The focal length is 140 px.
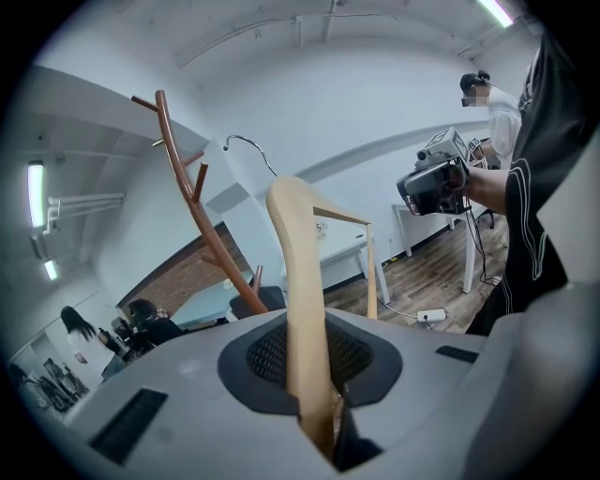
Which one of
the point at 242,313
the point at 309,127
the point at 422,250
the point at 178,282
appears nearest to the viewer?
the point at 242,313

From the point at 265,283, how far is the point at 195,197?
1433 millimetres

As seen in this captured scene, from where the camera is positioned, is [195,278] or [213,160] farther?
[195,278]

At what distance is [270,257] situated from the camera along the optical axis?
147.4 cm

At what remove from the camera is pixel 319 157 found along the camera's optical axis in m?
1.295

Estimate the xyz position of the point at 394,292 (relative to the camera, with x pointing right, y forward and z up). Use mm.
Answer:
(980, 1302, -564)

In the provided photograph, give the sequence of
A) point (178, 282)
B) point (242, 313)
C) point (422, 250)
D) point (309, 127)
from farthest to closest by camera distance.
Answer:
point (178, 282) → point (422, 250) → point (309, 127) → point (242, 313)

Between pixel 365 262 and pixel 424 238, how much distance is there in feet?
3.149

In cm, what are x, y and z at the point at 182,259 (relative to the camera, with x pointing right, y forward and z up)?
(-177.2, 171.9, -29.7)

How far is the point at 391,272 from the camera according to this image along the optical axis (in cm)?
157.4

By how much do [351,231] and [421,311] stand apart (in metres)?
0.976

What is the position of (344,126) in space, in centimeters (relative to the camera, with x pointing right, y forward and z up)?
(43.8, 120.3, 117.3)

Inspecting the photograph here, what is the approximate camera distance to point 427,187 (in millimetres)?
172

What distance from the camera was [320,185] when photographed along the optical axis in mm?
1435

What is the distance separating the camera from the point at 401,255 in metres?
1.683

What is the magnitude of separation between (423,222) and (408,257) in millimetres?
511

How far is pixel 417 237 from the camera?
1.600 m

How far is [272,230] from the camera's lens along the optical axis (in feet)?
4.640

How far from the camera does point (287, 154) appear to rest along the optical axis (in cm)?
127.8

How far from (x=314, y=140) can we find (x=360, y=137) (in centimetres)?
49.4

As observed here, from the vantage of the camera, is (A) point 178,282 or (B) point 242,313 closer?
(B) point 242,313

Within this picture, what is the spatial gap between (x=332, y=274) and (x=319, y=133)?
5.275ft

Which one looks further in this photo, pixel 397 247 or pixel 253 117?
pixel 397 247
